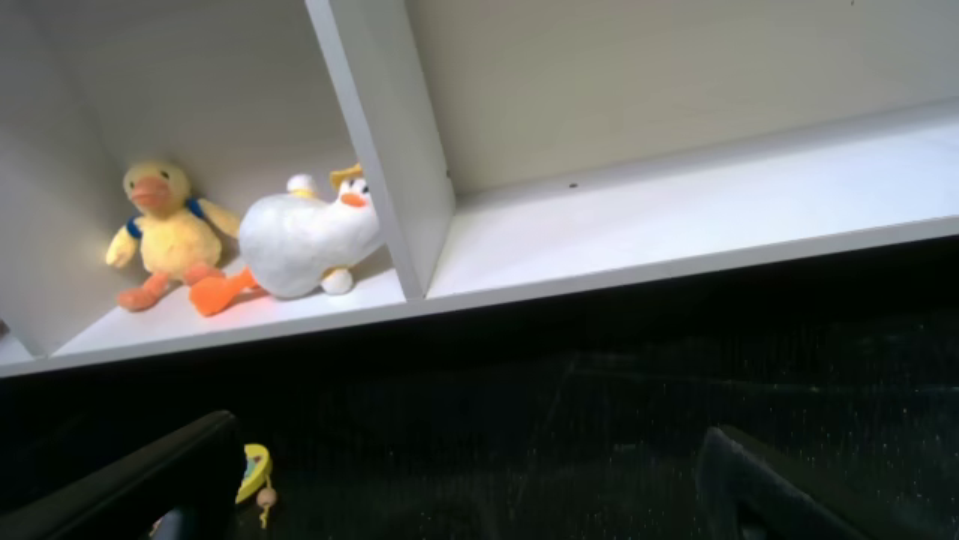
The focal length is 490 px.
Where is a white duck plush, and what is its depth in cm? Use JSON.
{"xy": [307, 237], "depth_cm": 34.0}
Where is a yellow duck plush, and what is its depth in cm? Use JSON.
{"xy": [171, 231], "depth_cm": 42.9}
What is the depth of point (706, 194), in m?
0.37
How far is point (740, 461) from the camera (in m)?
0.09
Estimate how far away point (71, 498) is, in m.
0.07
